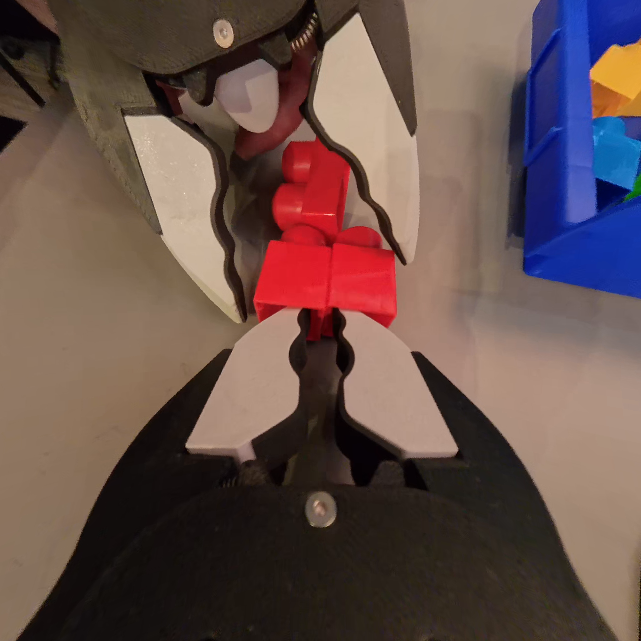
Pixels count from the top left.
Question: What's the length of the vector from the open bottoms near 319,326 to the spot at pixel 73,119?
Answer: 24.3 cm

Question: Give me the direct distance from the spot at pixel 613,454 to the spot at pixel 108,72.
Answer: Looks like 27.0 cm.

Question: If I'm looking through this camera, how far away is the spot at pixel 399,252?
Answer: It's 13.1 cm away.

Question: Of the open bottoms near 319,326 and the spot at pixel 403,270, which lies nearer to the camera?
Answer: The open bottoms near 319,326, it seems.

Question: Would you say the spot at pixel 73,119 is behind the spot at pixel 613,454, depth-wise, from the camera's view?
Answer: yes

Question: How far into the scene is the spot at pixel 108,72, counting from the camera?
Answer: The depth is 8.7 cm.

